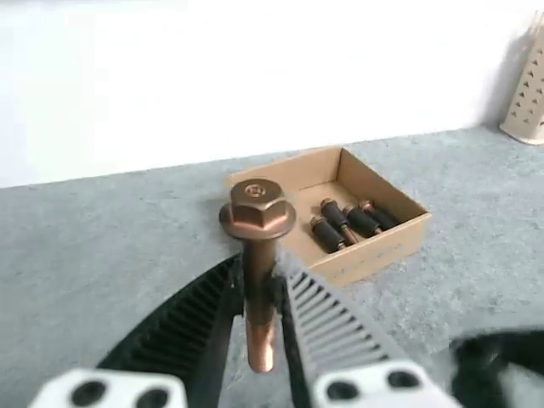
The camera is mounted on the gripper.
In this image, the depth of the copper flanged bolt near (257, 217) is roughly 107 millimeters.
The real-world distance between the point at (256, 354) and the point at (418, 227) is approximately 278 millimeters.
The distance of the point at (19, 200) from the copper flanged bolt near (257, 217) is about 469 millimeters.
Along the camera's viewing axis, the plain white wall near (256, 76) is 479 millimeters out.
Along the camera's viewing axis, the point at (427, 292) is 358 millimeters out.
The depth of the point at (418, 227) is 373 millimeters.
Judging by eye, the point at (344, 371) is 78 millimeters from the camera.
In this image, the depth of the point at (170, 59) is roughly 440 millimeters.
